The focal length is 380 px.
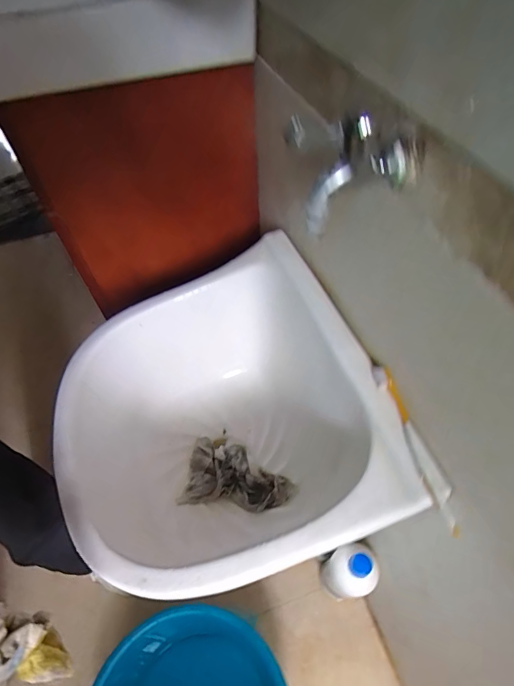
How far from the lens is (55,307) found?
1.48 m

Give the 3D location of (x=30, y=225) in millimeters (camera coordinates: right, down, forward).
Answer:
(-978, -505, 1643)

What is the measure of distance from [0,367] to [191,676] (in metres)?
1.13

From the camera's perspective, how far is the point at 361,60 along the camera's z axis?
1.167 feet

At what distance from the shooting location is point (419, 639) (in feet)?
1.86

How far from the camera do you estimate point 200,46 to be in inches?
20.82

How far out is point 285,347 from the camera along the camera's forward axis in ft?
2.22

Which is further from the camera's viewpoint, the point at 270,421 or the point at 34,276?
the point at 34,276

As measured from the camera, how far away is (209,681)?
64.0 centimetres

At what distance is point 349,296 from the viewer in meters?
0.48

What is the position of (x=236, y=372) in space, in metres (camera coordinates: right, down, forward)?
(-0.041, 0.059, 0.746)

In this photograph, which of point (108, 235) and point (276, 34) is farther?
point (108, 235)

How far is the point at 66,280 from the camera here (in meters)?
1.54

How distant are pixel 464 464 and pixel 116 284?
64.3 cm

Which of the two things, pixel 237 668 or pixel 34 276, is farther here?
pixel 34 276

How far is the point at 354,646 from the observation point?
29.94 inches

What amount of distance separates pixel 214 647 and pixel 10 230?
1712 millimetres

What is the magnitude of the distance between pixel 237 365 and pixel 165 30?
0.54 metres

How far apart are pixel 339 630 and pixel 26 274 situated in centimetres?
160.8

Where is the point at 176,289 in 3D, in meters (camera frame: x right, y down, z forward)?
(-0.126, -0.085, 0.600)

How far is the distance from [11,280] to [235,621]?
1.49m

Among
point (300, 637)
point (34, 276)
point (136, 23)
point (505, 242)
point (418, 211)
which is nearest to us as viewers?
point (505, 242)

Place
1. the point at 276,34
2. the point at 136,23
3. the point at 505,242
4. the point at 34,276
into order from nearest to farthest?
the point at 505,242
the point at 276,34
the point at 136,23
the point at 34,276
